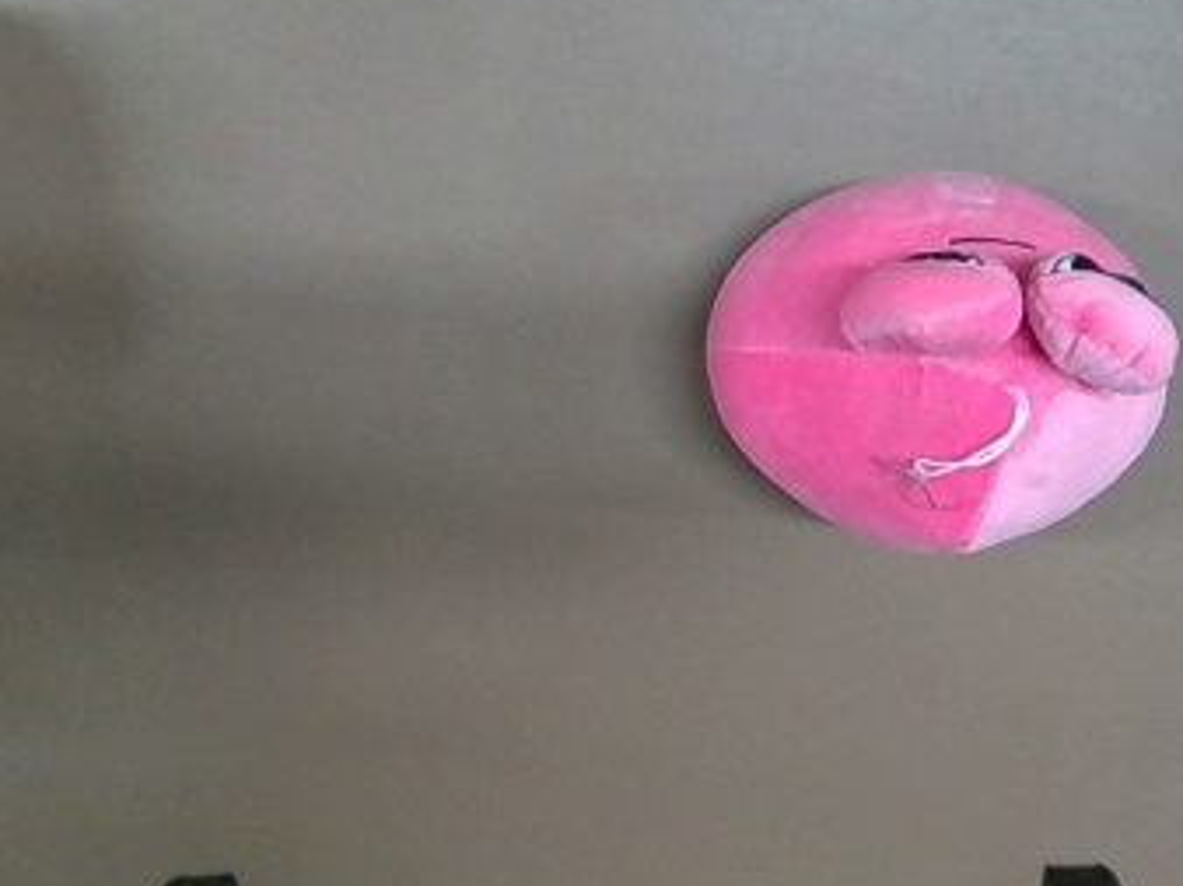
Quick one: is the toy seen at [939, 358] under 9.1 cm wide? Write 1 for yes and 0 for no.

0

